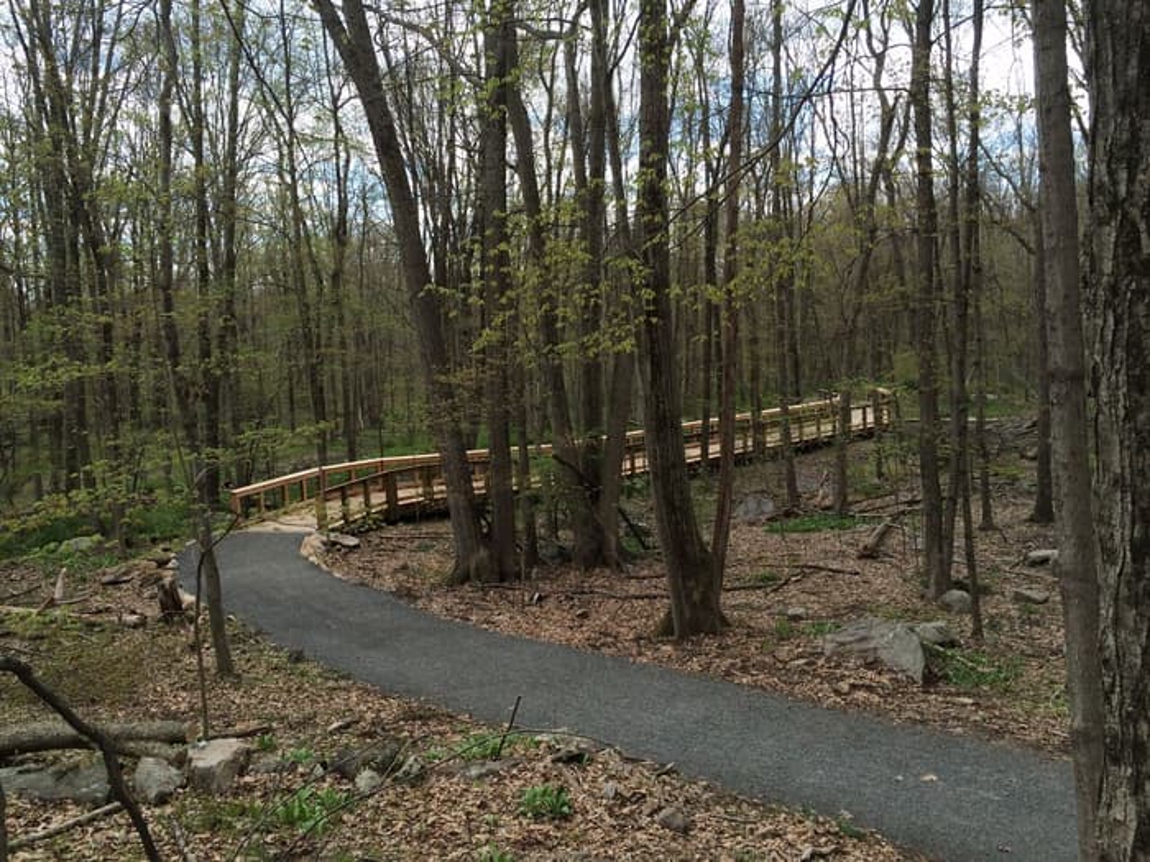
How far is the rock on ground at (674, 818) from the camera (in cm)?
430.5
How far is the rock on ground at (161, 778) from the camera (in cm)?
473.8
